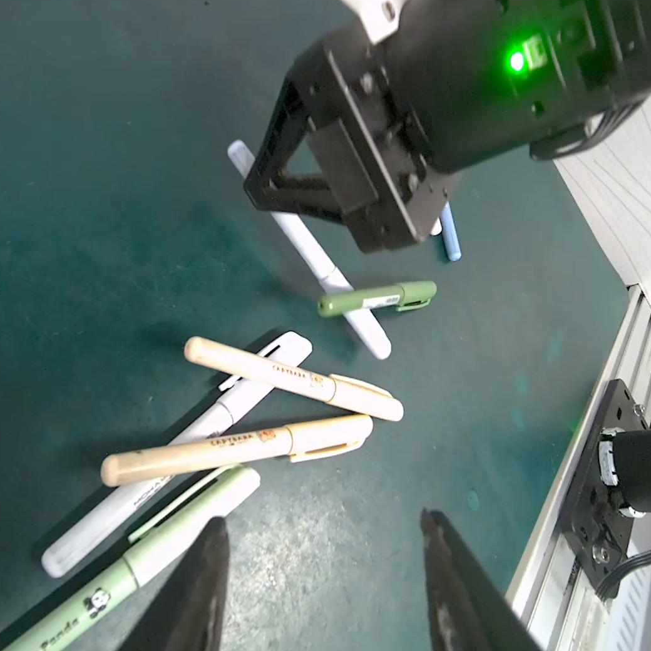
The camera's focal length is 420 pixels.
> If the gripper were to line up with the light blue pen @ (x=451, y=241), would it shift left or right?
Right.
> hey which is nearer the gripper tips, the sage green pen @ (x=409, y=296) or the white pen @ (x=288, y=348)?
The white pen.
> By how much should the gripper move forward to bring its tips level with the light blue pen @ (x=451, y=241)?
0.262m.
